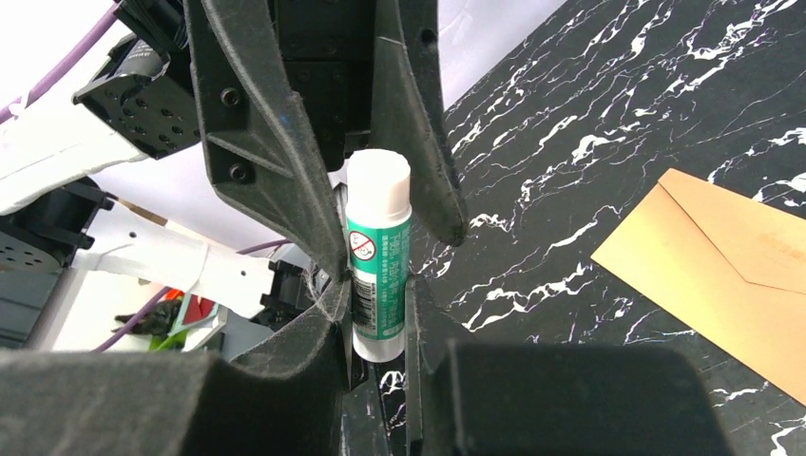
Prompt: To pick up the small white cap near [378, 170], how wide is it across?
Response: 1.6 cm

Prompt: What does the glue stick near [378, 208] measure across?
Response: 1.7 cm

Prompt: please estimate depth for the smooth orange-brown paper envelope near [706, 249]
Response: 33.0 cm

